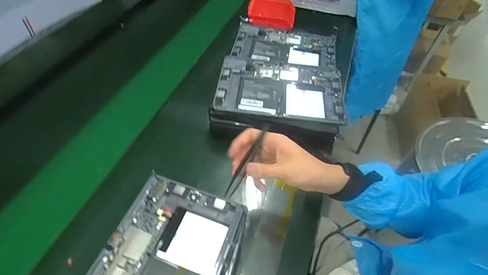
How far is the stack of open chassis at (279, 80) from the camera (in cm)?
62.5
